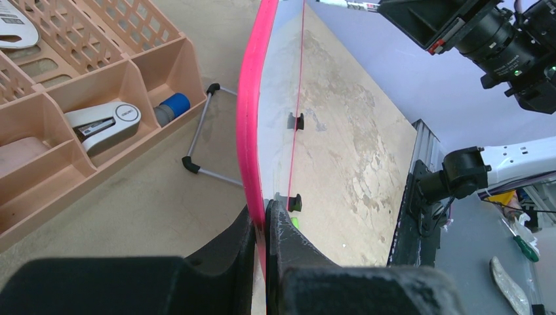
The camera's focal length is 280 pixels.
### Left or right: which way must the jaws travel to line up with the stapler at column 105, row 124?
left

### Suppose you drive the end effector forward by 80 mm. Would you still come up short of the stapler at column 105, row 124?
yes

